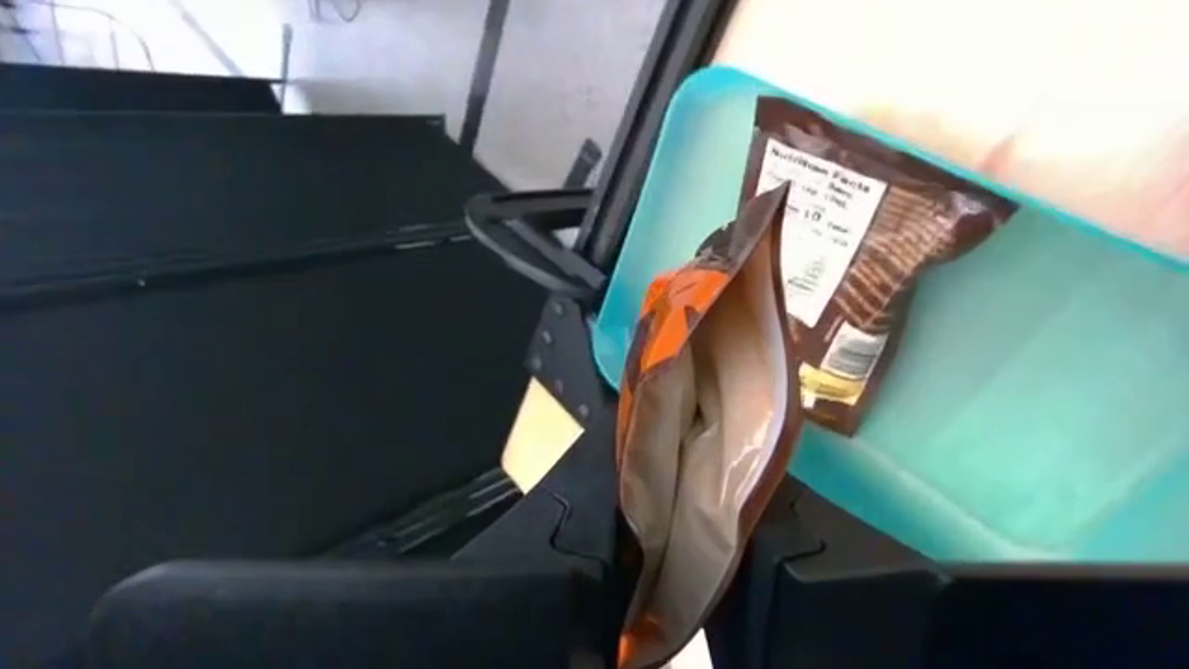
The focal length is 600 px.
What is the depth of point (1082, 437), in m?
0.195
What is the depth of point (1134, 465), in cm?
18.8
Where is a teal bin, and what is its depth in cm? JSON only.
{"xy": [1013, 461], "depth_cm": 21.0}
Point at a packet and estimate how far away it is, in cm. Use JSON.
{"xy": [708, 424], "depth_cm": 7.1}
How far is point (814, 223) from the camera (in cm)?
19.7
